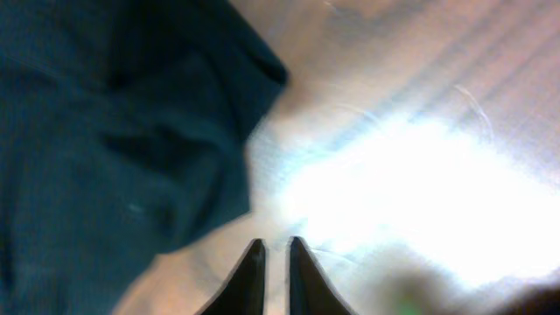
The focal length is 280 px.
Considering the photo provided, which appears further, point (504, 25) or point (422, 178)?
point (422, 178)

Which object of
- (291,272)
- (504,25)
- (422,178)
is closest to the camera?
(291,272)

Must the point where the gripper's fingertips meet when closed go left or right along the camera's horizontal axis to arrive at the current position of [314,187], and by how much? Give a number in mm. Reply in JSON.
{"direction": "right", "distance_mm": 20}

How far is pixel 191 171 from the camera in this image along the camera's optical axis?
0.150 metres

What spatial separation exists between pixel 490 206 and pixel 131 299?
23.2cm

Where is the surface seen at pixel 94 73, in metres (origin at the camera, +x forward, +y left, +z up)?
(0.139, 0.090, 0.041)

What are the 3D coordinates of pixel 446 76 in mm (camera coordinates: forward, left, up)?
(128, -77, 36)

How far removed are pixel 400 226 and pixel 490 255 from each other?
0.182ft

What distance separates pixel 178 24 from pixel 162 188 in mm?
83

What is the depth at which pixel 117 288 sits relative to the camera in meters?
0.182

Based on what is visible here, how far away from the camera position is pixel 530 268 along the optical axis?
0.529 feet

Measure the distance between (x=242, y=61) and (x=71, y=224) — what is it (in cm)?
13.8

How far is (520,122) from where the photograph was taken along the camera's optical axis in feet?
0.434

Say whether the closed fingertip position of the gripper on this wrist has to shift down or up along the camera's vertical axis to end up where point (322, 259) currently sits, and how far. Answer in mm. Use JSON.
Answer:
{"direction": "down", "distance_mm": 27}

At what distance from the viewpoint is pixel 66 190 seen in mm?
158

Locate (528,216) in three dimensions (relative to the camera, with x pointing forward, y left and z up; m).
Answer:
(0.150, -0.133, -0.032)

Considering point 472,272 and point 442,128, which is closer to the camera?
point 442,128

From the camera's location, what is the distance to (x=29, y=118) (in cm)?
14.7

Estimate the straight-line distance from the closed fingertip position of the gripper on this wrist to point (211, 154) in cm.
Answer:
7.3

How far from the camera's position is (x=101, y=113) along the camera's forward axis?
144 mm

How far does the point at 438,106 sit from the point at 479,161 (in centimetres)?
3.7

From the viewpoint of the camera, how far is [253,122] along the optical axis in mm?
143

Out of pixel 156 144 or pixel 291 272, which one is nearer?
pixel 291 272

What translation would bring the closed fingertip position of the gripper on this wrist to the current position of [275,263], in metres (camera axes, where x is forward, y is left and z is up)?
(0.080, 0.001, -0.032)

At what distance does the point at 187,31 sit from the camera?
129mm

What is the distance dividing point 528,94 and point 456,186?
2.06 inches

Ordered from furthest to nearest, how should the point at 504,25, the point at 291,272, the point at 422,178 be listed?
the point at 422,178, the point at 504,25, the point at 291,272
